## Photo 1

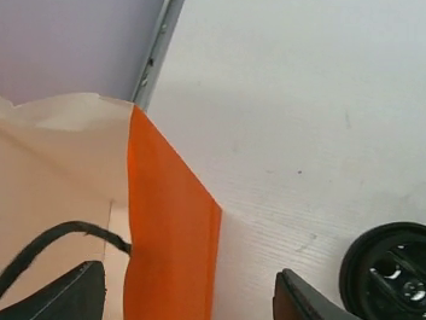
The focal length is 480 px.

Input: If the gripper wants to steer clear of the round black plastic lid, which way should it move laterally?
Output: left
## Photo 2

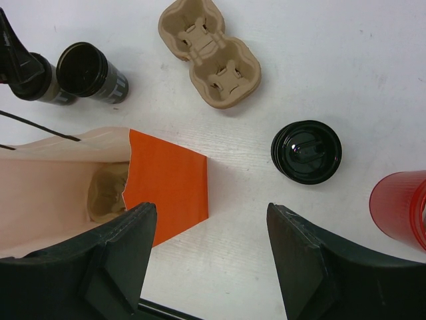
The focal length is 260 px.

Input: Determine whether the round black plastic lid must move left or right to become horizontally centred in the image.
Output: left
